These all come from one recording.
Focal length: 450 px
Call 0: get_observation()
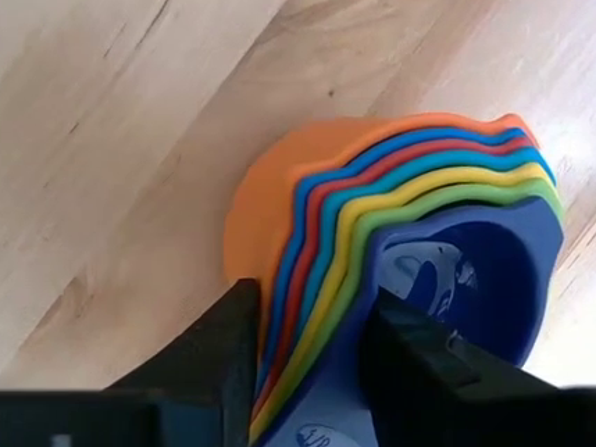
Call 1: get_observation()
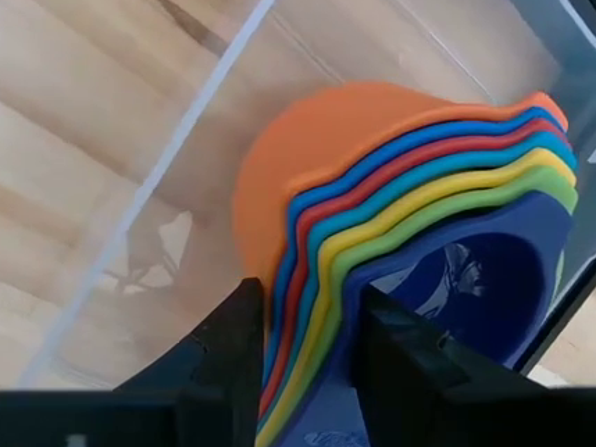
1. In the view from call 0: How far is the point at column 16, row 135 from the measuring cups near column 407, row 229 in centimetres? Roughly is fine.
Around 10 centimeters, point to point.
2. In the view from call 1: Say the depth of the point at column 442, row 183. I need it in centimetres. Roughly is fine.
About 10 centimeters from the camera.
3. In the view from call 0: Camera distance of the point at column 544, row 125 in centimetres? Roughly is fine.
I'd say 19 centimeters.
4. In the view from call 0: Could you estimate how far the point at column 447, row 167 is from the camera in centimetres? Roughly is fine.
10 centimeters.
